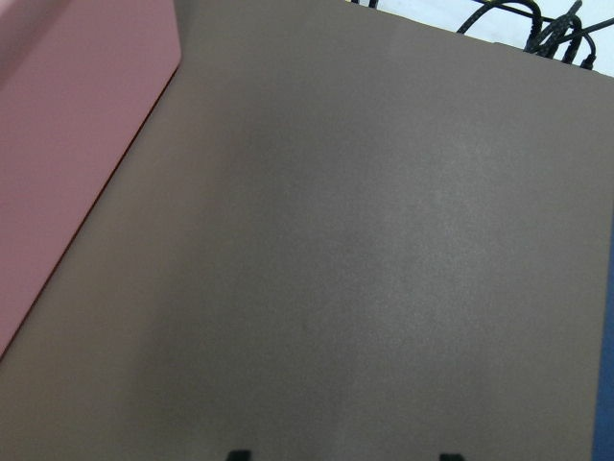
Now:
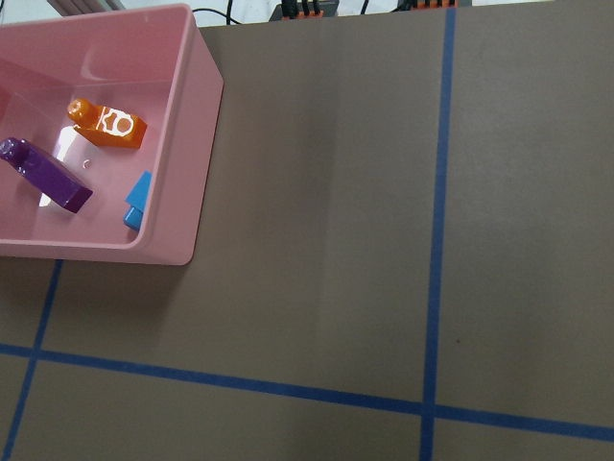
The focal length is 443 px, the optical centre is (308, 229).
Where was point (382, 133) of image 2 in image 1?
[482, 283]
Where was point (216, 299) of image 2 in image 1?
out of view
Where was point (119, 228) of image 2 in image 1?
out of view
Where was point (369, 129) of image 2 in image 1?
[457, 263]
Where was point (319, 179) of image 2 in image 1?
[327, 343]
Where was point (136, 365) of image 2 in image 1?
out of view
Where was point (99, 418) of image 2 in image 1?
out of view
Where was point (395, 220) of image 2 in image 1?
out of view
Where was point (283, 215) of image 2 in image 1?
[218, 411]
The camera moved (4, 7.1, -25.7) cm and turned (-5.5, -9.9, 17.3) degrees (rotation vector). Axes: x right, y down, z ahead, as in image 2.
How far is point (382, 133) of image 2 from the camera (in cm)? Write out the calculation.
In image 1: (482, 283)
Lens distortion: small
Without the rotation = (482, 283) rotated by (5.5, 9.9, -17.3) degrees = (579, 173)
Disparity in x = 579 - 382 = 197 px
Pixels from centre = 579 - 308 = 271 px
Depth = (focal length * move right - pixels from centre * move ahead) / disparity = (443 * 4 - 271 * (-25.7)) / 197 = (1772 - (-6964.7)) / 197 = 8736.7 / 197 = 44.3 cm
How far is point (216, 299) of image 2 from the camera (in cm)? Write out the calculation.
In image 1: out of view, so can't triangulate
Estimated depth ≈ 43.1 cm
